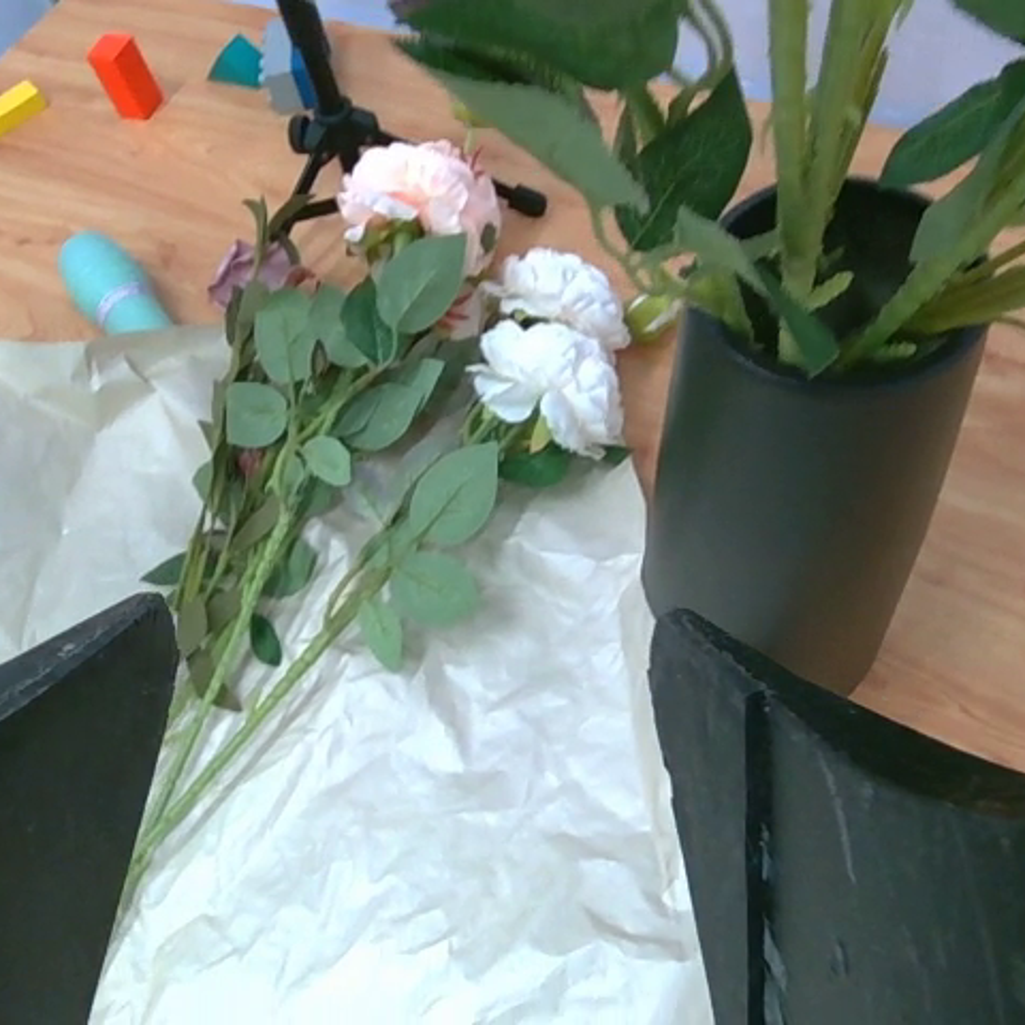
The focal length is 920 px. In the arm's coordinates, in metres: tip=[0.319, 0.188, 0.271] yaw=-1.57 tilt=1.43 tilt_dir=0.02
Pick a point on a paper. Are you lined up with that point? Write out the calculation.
Paper: pixel (426, 876)
Going straight down, the gripper lands at: (539, 879)
Offset right in the picture ≈ -0.046 m
Offset up in the picture ≈ 0.004 m
Picture right, in the arm's axes = (cos(yaw), sin(yaw)) = (cos(-1.57), sin(-1.57)) = (0.001, -1.000)
Picture up, in the arm's axes = (-sin(yaw), cos(yaw)) = (1.000, 0.001)
Move = offset right × picture right + offset up × picture up = -0.046 × (0.001, -1.000) + 0.004 × (1.000, 0.001) = (0.004, 0.046) m
Target = tip + move = (0.319, 0.188) + (0.004, 0.046) = (0.323, 0.234) m
Distance to move = √(0.004² + 0.046²) = 0.046 m
Lined up (within 0.02 m)? 0.046 ≥ 0.02, so no
